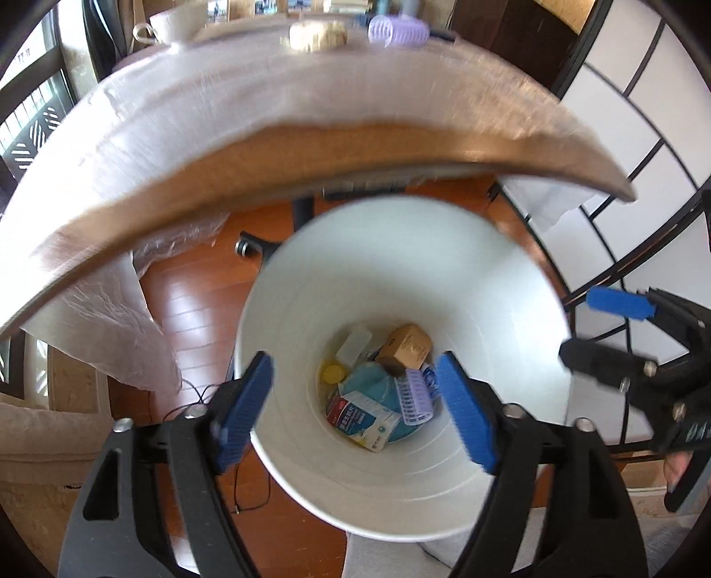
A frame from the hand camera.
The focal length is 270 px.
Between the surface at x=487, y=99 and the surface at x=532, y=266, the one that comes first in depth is the surface at x=487, y=99.
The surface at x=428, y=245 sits 246 mm from the camera.
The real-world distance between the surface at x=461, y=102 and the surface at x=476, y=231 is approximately 115 mm.
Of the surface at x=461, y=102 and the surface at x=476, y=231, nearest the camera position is the surface at x=461, y=102.
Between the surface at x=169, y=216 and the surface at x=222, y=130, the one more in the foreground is the surface at x=169, y=216.
